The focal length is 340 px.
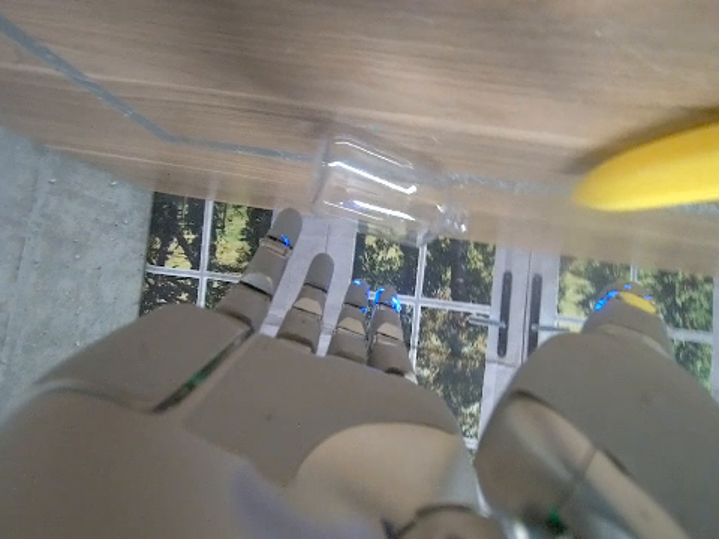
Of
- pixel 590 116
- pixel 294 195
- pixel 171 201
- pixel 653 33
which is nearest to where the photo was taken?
pixel 653 33

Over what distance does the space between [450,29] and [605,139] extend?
0.141 meters

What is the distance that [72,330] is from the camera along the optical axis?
553 mm

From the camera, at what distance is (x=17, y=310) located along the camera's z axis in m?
0.476

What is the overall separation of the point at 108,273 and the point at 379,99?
0.601m

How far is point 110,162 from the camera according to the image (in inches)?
18.61

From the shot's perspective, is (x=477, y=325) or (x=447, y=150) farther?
(x=477, y=325)

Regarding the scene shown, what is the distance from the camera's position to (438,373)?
534 millimetres

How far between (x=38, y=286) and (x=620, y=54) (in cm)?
68.0

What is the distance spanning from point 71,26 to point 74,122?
18.6 centimetres

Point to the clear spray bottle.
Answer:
[373,187]

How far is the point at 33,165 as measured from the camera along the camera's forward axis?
0.478 metres

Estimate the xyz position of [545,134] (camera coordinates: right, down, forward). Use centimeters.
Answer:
(12.8, -8.5, 22.4)

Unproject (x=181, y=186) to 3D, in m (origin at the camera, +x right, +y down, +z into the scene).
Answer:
(-0.273, -0.118, 0.542)

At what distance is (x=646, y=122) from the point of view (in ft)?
0.630

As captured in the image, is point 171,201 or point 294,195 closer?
point 294,195

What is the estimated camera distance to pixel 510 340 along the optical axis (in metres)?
0.523

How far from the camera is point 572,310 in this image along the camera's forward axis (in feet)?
1.693
